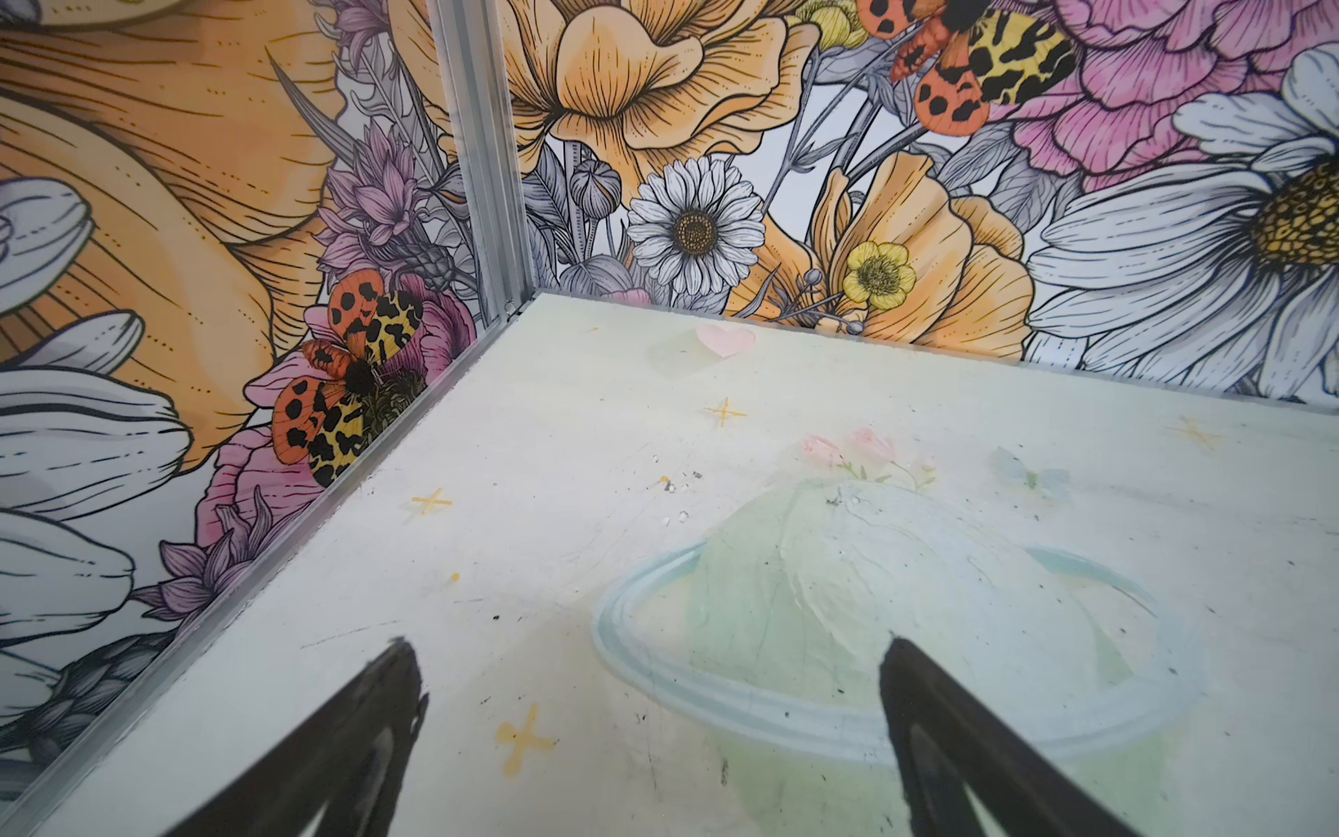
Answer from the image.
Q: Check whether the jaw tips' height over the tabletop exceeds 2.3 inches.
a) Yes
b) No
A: a
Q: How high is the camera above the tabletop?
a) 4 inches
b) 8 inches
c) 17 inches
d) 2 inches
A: b
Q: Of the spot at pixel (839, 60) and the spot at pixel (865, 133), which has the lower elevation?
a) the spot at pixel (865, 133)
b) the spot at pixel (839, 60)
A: a
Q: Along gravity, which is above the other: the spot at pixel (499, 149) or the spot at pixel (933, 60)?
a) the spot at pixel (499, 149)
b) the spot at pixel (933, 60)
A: b
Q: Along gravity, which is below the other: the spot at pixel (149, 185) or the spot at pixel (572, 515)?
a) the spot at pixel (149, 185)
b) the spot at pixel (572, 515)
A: b
